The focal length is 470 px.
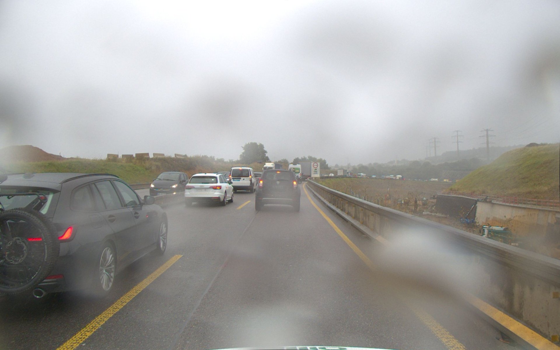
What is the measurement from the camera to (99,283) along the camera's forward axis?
490 centimetres

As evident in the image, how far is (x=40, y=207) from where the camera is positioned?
4.24 meters

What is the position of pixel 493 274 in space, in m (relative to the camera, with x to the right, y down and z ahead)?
(2.21, 1.04, 4.99)

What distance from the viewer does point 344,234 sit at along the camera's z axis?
472 inches

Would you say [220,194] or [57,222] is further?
[220,194]

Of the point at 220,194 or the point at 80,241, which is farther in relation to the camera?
the point at 220,194

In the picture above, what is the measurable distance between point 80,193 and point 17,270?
162cm

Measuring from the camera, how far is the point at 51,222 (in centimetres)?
431

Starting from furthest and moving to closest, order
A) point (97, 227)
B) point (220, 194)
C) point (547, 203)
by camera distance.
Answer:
point (547, 203)
point (220, 194)
point (97, 227)

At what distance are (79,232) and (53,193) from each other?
1.43 feet

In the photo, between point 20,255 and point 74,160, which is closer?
point 20,255

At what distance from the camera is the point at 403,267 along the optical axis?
7783mm

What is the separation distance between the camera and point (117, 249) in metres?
5.97

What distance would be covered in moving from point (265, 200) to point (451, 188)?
11.8 metres

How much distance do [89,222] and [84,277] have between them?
72cm

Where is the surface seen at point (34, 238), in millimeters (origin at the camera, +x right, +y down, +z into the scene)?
(-2162, 544, 4069)

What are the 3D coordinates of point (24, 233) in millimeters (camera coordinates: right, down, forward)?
(-2257, 505, 4080)

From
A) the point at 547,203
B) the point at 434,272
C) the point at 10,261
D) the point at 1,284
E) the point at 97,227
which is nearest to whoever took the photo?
the point at 10,261

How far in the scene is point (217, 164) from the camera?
20.1 m

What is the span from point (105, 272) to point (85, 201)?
83 cm

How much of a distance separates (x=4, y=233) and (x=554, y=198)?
83.1 meters

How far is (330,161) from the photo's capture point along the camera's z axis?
2529 inches

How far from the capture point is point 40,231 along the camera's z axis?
4221 mm
